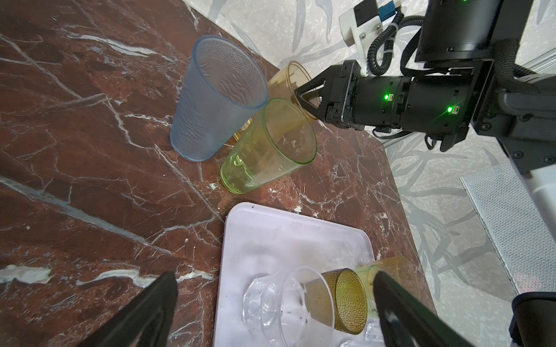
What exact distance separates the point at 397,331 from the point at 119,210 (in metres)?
0.259

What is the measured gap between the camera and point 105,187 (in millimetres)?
213

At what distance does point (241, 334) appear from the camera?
240 mm

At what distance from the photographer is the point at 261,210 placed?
321mm

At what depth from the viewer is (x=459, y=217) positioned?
2.158ft

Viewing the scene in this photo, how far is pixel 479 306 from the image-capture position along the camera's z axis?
0.578 m

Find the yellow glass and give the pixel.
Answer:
(287, 78)

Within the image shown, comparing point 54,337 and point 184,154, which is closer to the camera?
point 54,337

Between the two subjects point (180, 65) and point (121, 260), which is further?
point (180, 65)

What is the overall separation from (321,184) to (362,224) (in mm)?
165

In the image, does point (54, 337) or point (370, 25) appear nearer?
point (54, 337)

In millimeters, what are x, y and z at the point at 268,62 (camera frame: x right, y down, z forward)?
(-22, -267, 507)

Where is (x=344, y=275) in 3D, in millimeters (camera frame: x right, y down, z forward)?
(97, 138, 279)

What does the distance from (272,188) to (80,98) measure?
283mm

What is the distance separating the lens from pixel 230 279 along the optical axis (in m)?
0.257

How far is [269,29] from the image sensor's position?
0.485 m

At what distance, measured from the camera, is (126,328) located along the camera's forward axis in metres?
0.063

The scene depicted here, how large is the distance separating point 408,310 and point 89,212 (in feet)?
0.886
